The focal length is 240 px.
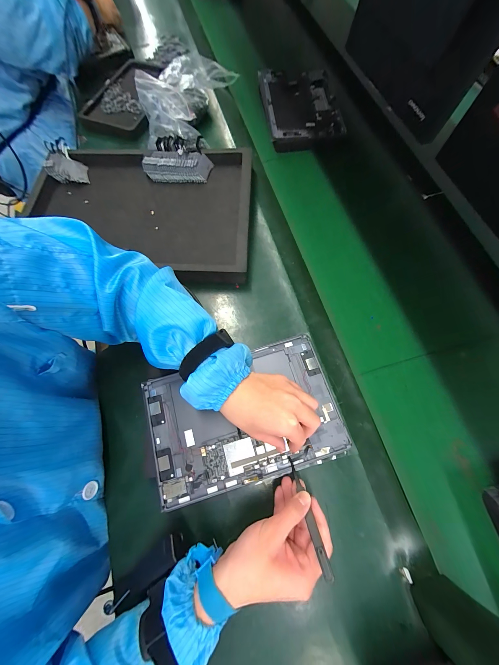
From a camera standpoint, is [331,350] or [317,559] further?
[331,350]

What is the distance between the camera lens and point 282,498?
29.7 centimetres

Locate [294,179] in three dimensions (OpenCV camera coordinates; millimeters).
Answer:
(104, -358, 573)

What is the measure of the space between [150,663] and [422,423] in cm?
41.5

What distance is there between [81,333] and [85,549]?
0.266 metres

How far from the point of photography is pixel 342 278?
0.464m

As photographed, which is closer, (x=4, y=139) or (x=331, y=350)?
(x=331, y=350)

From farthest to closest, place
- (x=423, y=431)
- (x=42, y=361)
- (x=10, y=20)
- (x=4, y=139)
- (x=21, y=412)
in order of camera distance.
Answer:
(x=4, y=139) > (x=10, y=20) > (x=423, y=431) > (x=42, y=361) > (x=21, y=412)

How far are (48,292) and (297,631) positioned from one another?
460mm

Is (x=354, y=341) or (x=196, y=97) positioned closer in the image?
(x=354, y=341)

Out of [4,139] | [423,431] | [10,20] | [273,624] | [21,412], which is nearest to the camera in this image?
[21,412]

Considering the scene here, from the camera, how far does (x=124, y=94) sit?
596 millimetres

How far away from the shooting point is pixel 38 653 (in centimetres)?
21.7

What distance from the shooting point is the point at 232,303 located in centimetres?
42.9

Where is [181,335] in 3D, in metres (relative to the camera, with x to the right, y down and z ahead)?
(-0.078, 0.004, 0.279)

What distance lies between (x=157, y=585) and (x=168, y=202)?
58.2 centimetres

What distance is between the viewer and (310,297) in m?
0.426

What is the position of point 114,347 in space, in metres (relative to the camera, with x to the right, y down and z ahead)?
(-0.226, 0.026, 0.411)

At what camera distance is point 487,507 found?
32.4 cm

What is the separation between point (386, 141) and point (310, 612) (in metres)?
0.807

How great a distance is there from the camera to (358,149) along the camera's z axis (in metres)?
0.550

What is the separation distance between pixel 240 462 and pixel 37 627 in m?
0.237

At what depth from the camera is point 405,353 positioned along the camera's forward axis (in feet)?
1.333
